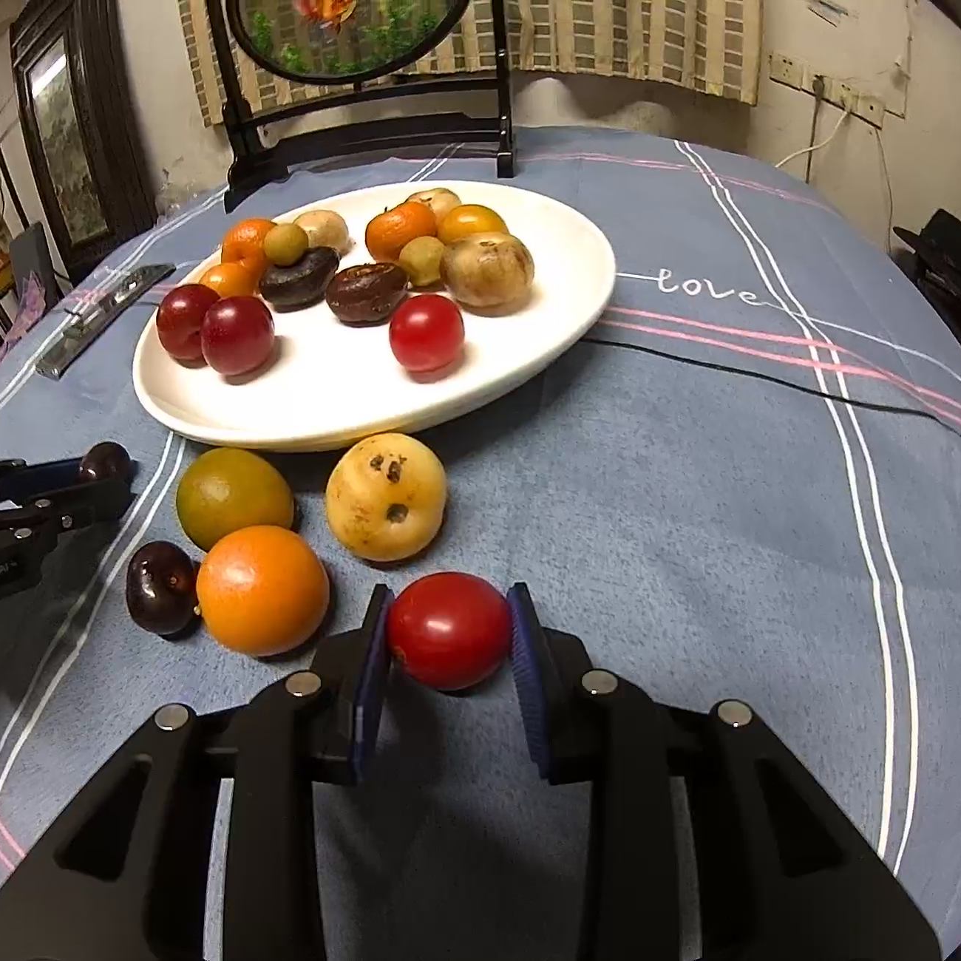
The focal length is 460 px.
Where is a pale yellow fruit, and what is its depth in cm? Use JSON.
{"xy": [386, 489], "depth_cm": 12.3}
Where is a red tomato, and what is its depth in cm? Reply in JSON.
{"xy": [449, 628], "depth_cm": 10.1}
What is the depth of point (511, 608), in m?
0.111
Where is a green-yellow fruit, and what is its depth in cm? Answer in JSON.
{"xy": [231, 489], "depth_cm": 13.0}
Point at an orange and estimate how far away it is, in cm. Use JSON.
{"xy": [259, 582], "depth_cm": 10.8}
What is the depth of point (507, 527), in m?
0.146
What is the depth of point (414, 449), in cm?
13.0
